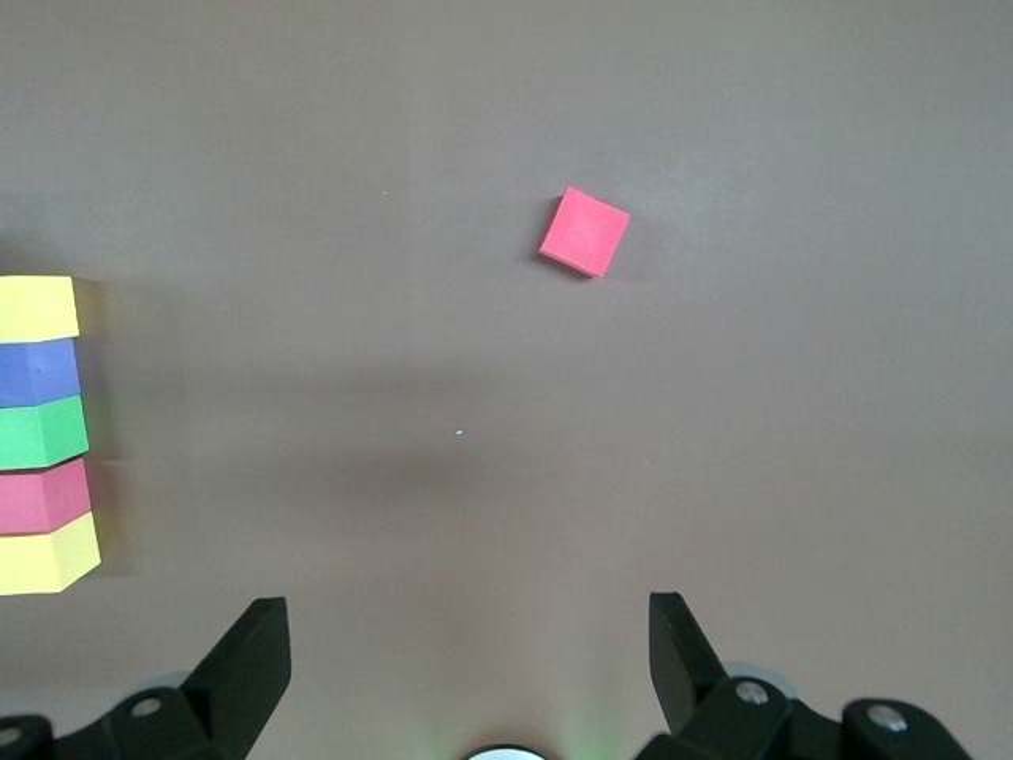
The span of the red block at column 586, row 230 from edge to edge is 0.06 m.
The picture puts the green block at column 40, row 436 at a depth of 0.57 m.
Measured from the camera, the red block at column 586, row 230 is 0.54 m away.
